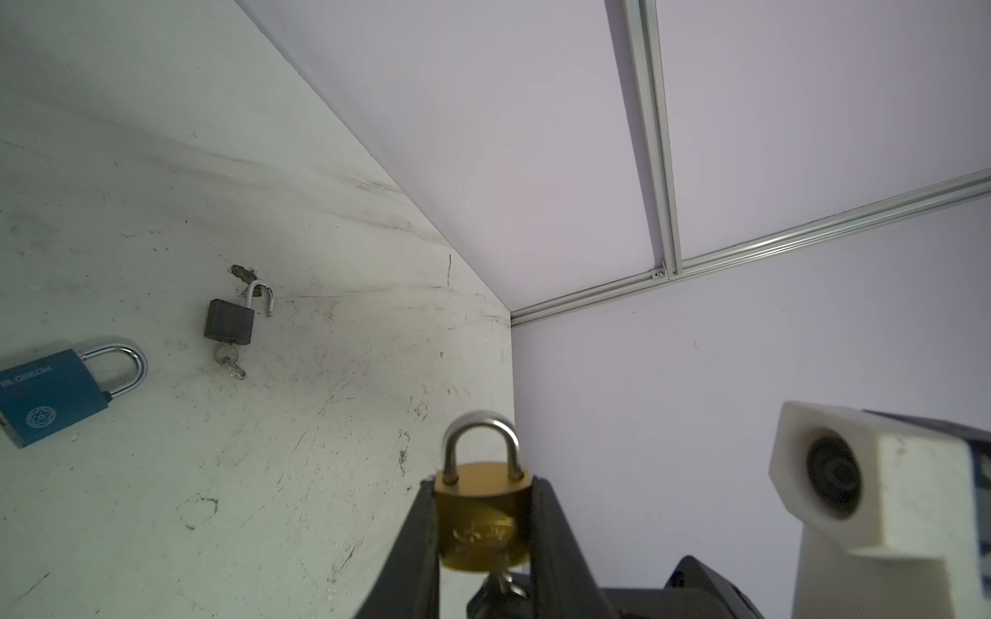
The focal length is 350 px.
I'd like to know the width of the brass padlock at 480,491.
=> 2.4 cm
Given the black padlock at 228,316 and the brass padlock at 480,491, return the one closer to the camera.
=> the brass padlock
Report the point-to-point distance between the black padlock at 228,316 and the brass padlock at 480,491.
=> 28.7 cm
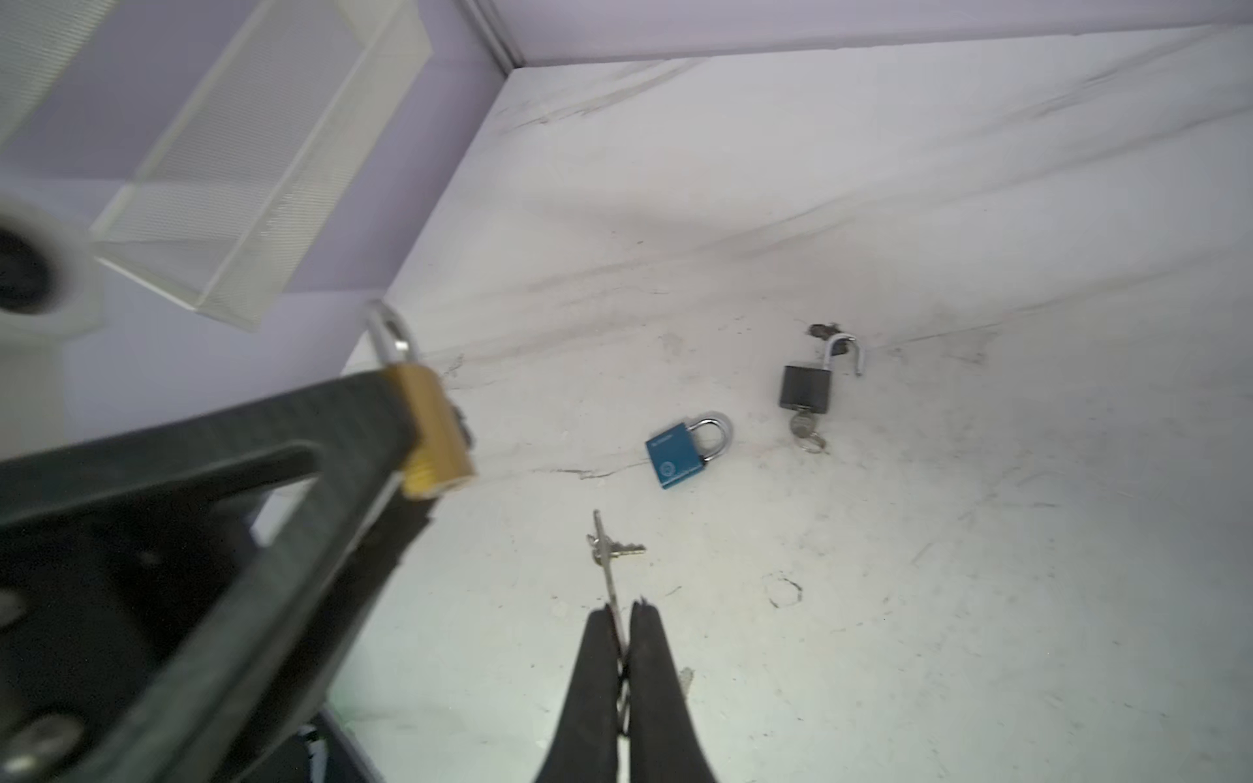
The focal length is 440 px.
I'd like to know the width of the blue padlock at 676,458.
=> 3.6 cm
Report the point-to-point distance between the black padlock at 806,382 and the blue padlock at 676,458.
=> 10.6 cm
